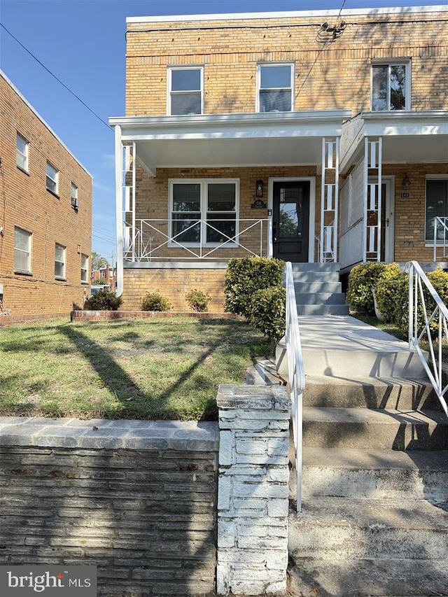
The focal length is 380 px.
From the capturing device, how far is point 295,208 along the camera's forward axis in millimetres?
9750

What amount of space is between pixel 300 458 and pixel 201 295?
208 inches

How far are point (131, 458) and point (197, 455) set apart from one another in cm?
36

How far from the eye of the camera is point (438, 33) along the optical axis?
9414 millimetres

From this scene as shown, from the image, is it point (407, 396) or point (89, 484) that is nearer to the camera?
point (89, 484)

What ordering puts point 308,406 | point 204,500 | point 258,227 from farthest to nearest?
1. point 258,227
2. point 308,406
3. point 204,500

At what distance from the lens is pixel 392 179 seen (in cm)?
938

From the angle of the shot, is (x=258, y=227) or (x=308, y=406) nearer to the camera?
(x=308, y=406)

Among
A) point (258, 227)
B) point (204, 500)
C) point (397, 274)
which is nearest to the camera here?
point (204, 500)

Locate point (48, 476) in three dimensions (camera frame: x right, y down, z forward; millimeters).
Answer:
(-963, 981, 2074)

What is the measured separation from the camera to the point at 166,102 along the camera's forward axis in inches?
388

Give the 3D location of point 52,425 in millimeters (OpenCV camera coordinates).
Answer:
(-1021, 757, 2242)

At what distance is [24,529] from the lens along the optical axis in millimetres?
2084

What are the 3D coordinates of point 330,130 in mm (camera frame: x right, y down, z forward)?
(2157, -3395, 7629)

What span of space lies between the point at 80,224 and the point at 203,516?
17.0 meters

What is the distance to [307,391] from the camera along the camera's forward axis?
10.1ft

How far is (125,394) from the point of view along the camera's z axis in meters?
2.78

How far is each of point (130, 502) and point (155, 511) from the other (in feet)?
0.47

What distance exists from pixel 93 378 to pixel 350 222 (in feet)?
23.8

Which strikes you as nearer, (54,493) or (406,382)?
(54,493)

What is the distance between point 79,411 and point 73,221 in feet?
50.1

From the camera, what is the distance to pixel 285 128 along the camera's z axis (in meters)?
7.66

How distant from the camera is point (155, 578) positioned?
6.81ft
